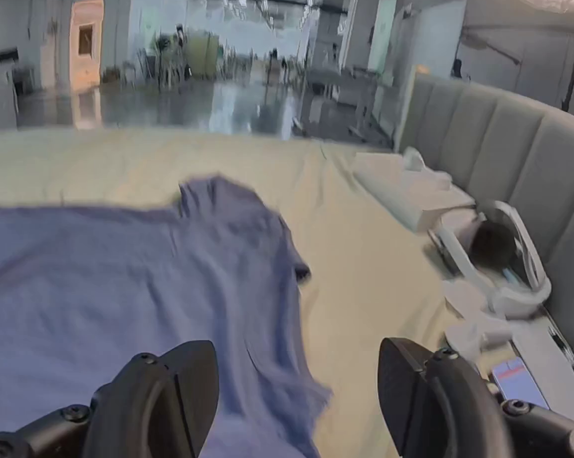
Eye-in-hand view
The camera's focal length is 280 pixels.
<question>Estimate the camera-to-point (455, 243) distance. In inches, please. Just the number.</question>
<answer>18.3</answer>
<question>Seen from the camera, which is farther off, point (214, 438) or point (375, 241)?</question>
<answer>point (375, 241)</answer>
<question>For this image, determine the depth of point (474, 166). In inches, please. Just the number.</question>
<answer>25.0</answer>
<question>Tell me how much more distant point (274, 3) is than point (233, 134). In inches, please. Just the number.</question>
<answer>173.7</answer>
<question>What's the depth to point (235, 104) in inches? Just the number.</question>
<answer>166.9</answer>
